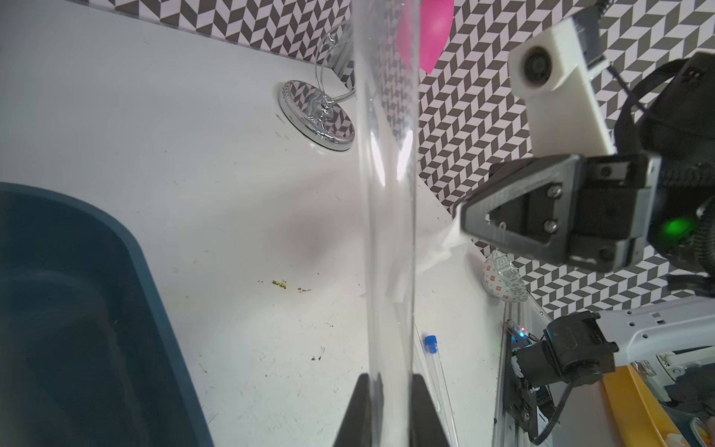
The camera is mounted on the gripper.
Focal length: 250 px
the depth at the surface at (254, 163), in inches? about 12.7 in
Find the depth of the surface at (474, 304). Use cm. about 48.6 cm
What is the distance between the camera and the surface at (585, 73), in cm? about 14.8 cm
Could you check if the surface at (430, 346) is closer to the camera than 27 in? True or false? true
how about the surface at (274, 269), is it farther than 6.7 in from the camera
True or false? true
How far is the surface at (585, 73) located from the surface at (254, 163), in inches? about 13.1 in
